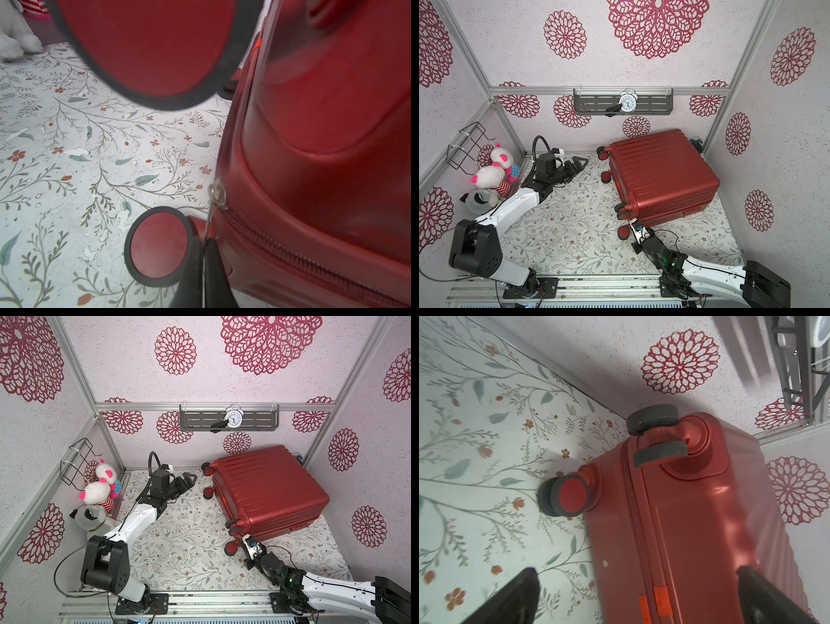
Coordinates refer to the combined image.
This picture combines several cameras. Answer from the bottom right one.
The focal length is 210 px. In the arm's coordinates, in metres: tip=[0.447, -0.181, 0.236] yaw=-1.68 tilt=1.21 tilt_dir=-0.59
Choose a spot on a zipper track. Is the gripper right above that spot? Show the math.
Zipper track: at (634, 519)
Going straight down, the gripper lands at: (479, 581)
Gap right in the picture ~ 0.116 m
Gap up in the picture ~ 0.064 m
Picture right, in the arm's axes = (cos(yaw), sin(yaw)) = (cos(-1.68), sin(-1.68)) = (-0.109, -0.994)
Picture up, in the arm's axes = (-sin(yaw), cos(yaw)) = (0.994, -0.109)
Move = gap right * picture right + gap up * picture up = 0.116 * (-0.109, -0.994) + 0.064 * (0.994, -0.109) = (0.051, -0.122) m
Target = tip + move = (0.447, -0.181) + (0.051, -0.122) = (0.498, -0.303) m
Length of the move = sqrt(0.051**2 + (-0.122)**2) = 0.132 m
Lined up (within 0.02 m)? 0.132 >= 0.02, so no
